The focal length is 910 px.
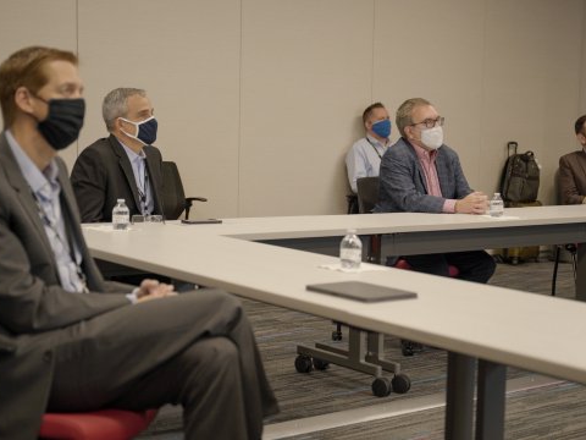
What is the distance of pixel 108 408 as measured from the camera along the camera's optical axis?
2.08 m

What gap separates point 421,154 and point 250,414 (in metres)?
3.08

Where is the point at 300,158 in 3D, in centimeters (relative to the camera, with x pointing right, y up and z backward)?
(6, 49, -716)

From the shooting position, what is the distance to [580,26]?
898 centimetres

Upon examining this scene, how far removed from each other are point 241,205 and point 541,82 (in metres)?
3.59

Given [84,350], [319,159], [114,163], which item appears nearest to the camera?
[84,350]

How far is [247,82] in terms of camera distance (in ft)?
22.2

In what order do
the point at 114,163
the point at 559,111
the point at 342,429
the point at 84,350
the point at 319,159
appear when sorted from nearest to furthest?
the point at 84,350
the point at 342,429
the point at 114,163
the point at 319,159
the point at 559,111

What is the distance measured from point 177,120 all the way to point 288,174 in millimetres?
1067

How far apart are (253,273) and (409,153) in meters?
2.45

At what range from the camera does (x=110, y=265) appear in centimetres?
341

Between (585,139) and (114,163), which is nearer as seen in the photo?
(114,163)

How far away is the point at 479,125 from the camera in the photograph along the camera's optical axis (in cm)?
831

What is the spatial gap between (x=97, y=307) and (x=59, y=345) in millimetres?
149

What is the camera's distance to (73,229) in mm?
2432

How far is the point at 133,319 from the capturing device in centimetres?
208

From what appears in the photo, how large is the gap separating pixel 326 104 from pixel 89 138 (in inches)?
79.3

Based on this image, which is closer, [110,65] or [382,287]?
[382,287]

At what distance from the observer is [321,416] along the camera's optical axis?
142 inches

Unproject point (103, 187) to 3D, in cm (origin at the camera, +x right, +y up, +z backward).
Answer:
(-85, 15, -411)

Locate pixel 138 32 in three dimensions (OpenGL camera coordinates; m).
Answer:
(-1.05, 1.28, -6.23)

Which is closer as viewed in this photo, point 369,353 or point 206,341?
point 206,341

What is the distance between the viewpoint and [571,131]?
29.4 feet
